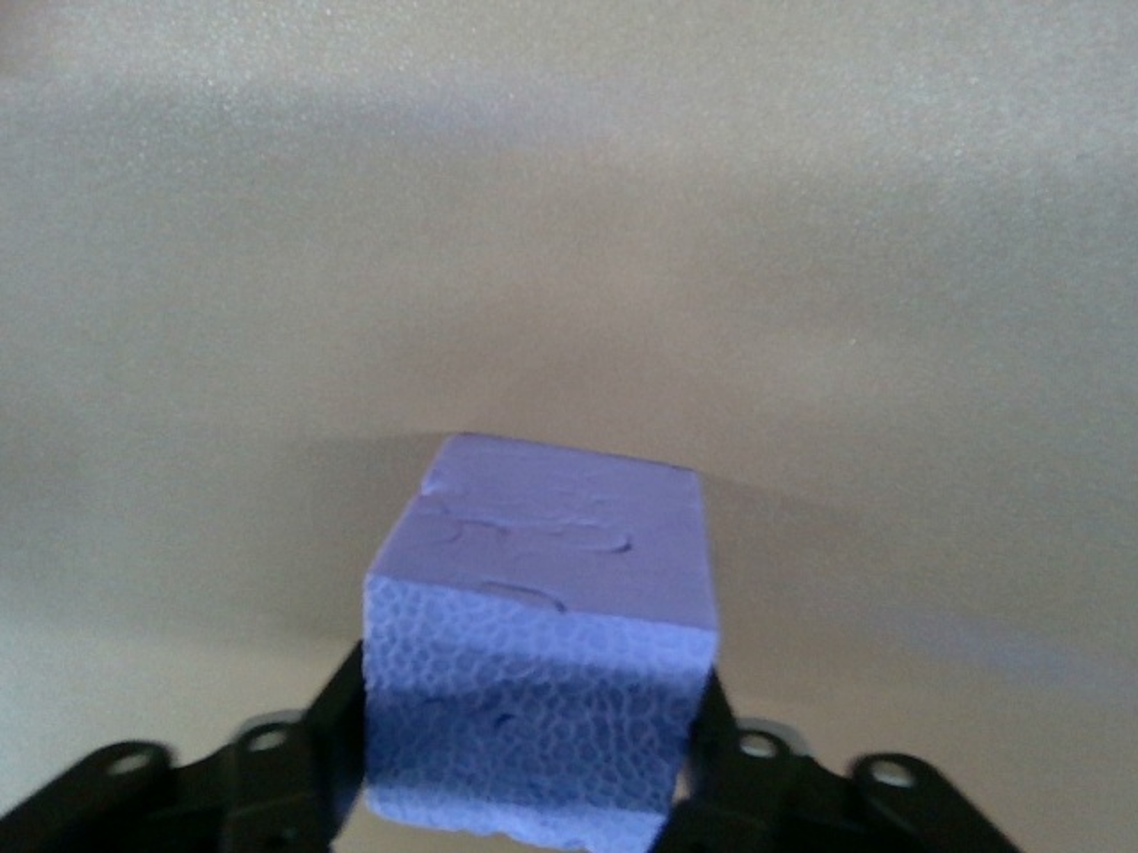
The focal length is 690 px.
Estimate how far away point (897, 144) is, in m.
0.131
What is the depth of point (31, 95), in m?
0.141
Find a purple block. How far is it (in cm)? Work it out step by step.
Location: (543, 631)
Edge pixels: (365, 617), (708, 671)
Size in the image = √((708 - 365)² + (671 - 617)²) = 347 px
Real size ≈ 5.6 cm
Depth = focal length · real size / size in the image = 690 · 5.6 / 347 = 11.1 cm
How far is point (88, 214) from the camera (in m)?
0.150
